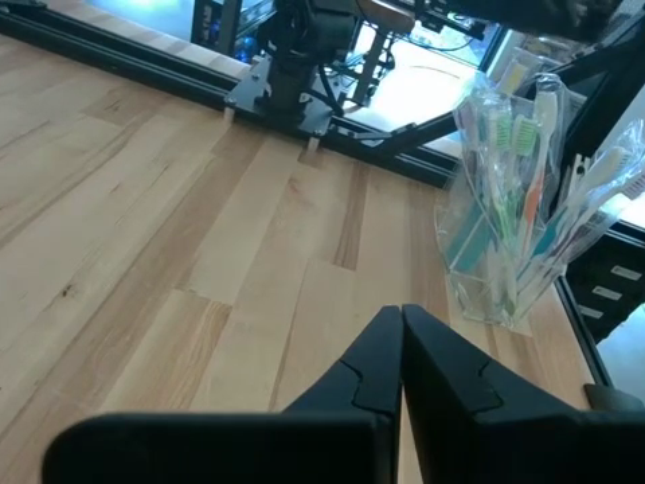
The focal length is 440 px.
Query: Estimate depth: the surface at <149, 43>.
Result: 62.6 centimeters
Query: Say which is more distant from the camera: the surface at <19, 452> or the surface at <222, 164>.
Result: The surface at <222, 164>
Query: How much larger is the depth of the surface at <241, 65> than that of the surface at <632, 437>?
Result: 64.5 centimeters
Query: How far is the surface at <222, 164> from the surface at <632, 437>?
Result: 46.2 centimeters
Query: Is the surface at <235, 86> more distant from the camera than 100 centimeters?
Result: Nope
Query: please estimate depth for the surface at <426, 73>
Result: 362.2 centimeters
